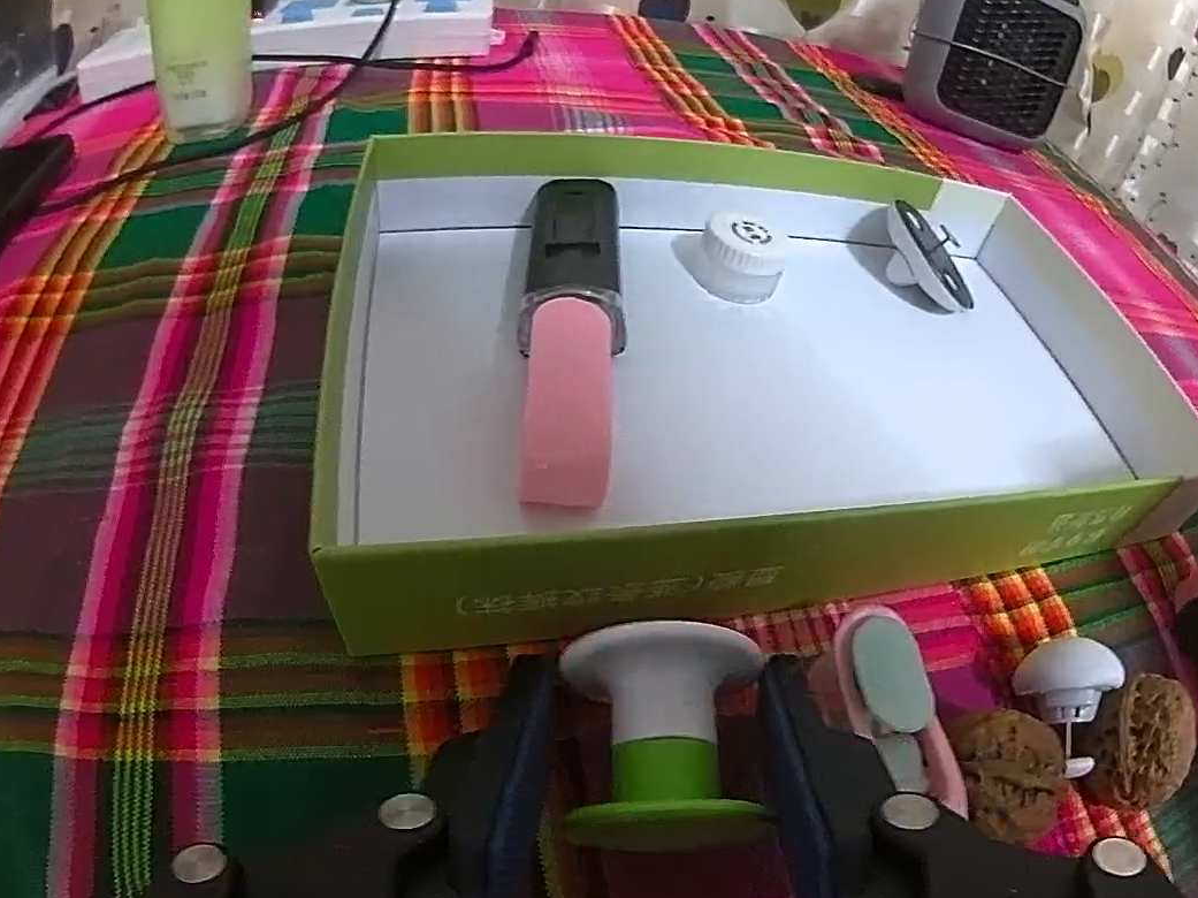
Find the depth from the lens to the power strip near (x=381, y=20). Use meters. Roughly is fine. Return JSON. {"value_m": 0.29}
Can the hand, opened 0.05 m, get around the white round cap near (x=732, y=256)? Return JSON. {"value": true}
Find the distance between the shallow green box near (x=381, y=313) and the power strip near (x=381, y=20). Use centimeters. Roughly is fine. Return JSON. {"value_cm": 24}
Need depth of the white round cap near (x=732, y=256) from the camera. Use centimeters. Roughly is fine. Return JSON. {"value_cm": 20}
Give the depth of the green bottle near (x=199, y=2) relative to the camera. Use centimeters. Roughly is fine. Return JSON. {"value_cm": 19}
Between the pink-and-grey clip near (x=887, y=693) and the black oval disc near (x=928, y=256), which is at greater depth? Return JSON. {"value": "black oval disc"}
